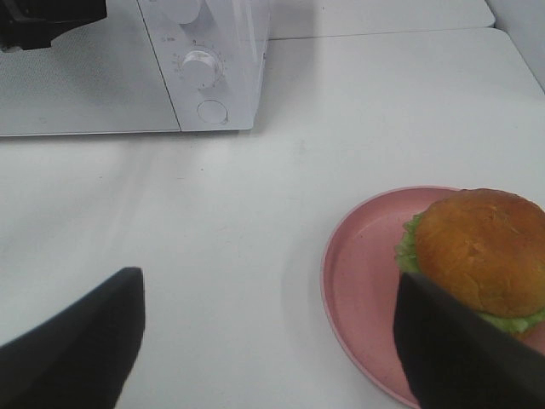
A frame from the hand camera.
the timer knob located at 201,67 width (real) ... 0.039 m.
closer: the burger or the pink plate ... The burger.
